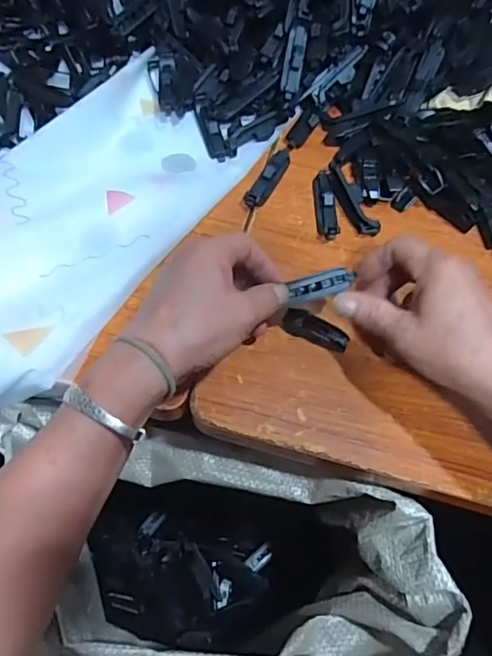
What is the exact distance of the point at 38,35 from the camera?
50.2cm

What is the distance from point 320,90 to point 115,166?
20.3cm

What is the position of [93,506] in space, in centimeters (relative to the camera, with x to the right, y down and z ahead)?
(-8.4, 9.8, 28.7)

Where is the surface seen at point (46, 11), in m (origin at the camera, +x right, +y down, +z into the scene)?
(-0.192, -0.305, 0.503)

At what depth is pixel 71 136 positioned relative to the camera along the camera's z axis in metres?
0.47

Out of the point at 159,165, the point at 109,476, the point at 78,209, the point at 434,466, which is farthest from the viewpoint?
the point at 159,165

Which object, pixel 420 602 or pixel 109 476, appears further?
pixel 420 602

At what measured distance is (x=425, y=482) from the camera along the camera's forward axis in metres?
0.37

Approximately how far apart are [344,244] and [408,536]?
242 millimetres

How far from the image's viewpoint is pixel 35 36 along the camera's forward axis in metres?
0.50

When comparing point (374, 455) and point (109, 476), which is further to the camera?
point (374, 455)

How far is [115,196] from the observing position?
1.452ft

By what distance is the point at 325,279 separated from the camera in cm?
38.4

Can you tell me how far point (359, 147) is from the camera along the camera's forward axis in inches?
18.89

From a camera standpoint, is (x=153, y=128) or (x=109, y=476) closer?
(x=109, y=476)

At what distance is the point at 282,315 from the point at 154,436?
0.548 feet

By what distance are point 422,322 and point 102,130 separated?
339 mm

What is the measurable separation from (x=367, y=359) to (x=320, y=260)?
0.312 feet

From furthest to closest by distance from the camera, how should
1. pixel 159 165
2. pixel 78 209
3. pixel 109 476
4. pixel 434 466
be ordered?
pixel 159 165 → pixel 78 209 → pixel 434 466 → pixel 109 476

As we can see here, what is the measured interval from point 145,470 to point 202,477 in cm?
6.4

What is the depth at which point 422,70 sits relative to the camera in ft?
1.59

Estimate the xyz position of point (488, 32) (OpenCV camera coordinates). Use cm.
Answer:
(22.3, -27.2, 48.1)

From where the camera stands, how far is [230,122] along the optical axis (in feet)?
1.60
